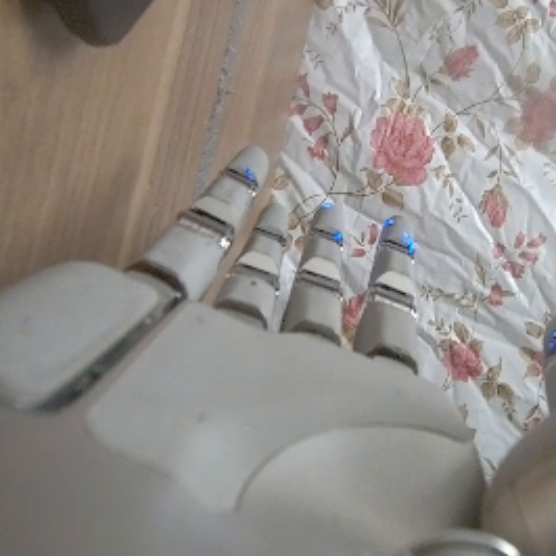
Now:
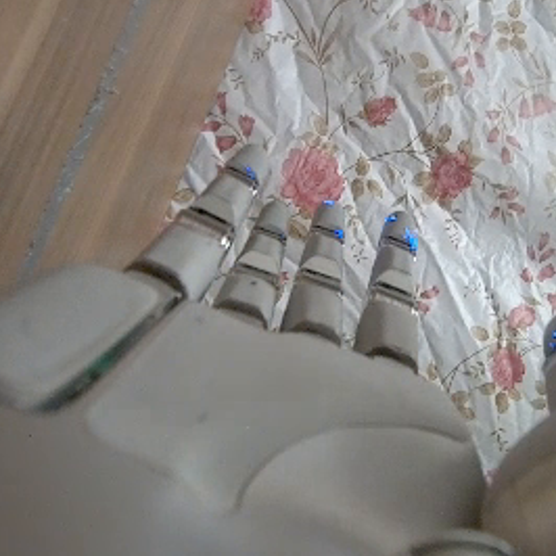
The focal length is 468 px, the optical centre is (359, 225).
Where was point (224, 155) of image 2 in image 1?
[313, 136]
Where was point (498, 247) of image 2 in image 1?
out of view
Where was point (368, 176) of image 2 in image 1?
[457, 132]
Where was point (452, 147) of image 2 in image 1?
[543, 86]
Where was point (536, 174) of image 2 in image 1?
out of view
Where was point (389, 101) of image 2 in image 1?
[470, 50]
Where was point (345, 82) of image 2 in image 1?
[422, 39]
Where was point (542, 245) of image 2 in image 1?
out of view
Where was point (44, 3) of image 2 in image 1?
[178, 15]
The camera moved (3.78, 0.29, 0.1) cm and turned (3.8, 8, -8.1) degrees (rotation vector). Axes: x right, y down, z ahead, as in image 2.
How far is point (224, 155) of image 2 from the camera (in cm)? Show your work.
Match in image 1: (313, 136)
Lens distortion: small, but non-square pixels can throw off triangulation
Depth ≈ 54.3 cm
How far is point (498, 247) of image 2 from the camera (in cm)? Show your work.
Match in image 1: out of view, so can't triangulate
Depth ≈ 60.2 cm
